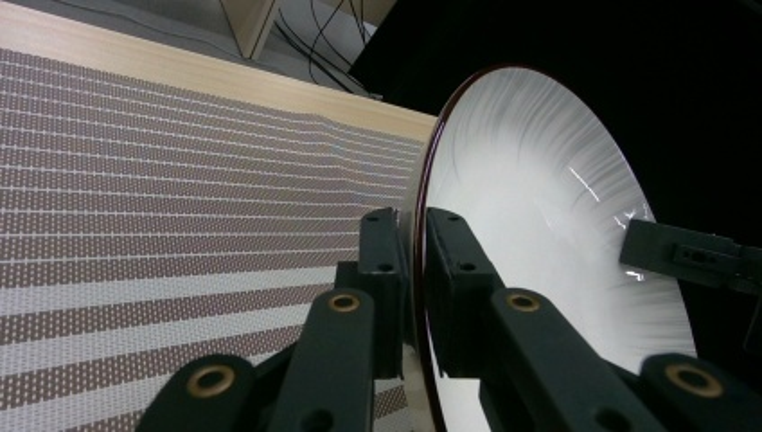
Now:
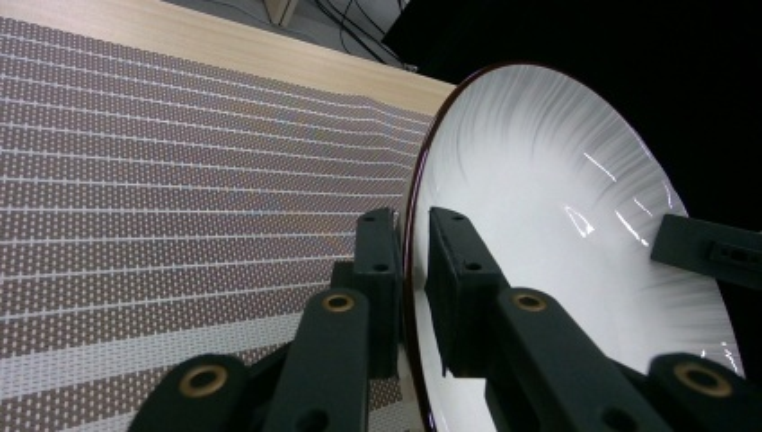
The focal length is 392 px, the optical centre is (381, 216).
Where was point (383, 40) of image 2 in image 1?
[350, 71]
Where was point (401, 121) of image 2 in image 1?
[352, 136]
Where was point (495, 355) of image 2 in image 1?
on the gripper
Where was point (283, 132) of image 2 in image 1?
[251, 142]
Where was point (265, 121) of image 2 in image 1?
[237, 134]
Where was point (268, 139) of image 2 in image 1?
[240, 148]
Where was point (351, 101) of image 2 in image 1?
[309, 120]
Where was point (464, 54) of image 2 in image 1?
[425, 83]
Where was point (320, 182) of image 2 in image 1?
[283, 181]
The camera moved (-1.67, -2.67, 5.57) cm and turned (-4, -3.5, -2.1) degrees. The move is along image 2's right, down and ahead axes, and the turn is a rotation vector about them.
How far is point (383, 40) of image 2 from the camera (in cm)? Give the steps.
In image 1: (350, 71)
Lens distortion: small
Corrected for the turn = (350, 71) rotated by (4, 3.5, 2.1) degrees = (379, 39)
Disparity in x = 379 − 383 = -4 px, too small to triangulate
Depth ≈ 160.2 cm
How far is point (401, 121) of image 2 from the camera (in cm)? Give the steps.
In image 1: (352, 136)
Lens distortion: small
Corrected for the turn = (352, 136) rotated by (4, 3.5, 2.1) degrees = (379, 107)
Disparity in x = 379 − 401 = -22 px
Pixels from centre = 379 − 381 = -2 px
Depth = (focal length × move right − pixels from centre × move ahead) ÷ disparity = (392 × (-1.67) − (-2) × 5.57) ÷ (-22) = (-654.64 − (-11.14)) ÷ (-22) = -643.5 ÷ (-22) = 29.2 cm
